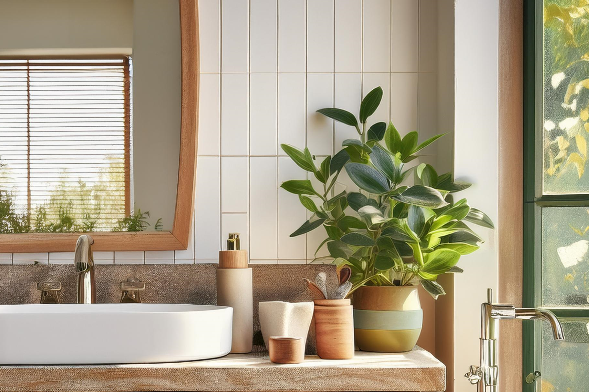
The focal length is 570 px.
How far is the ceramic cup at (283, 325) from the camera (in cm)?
126.2
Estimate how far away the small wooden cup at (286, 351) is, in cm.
119.0
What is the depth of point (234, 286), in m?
1.339
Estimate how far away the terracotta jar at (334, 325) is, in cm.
125.5
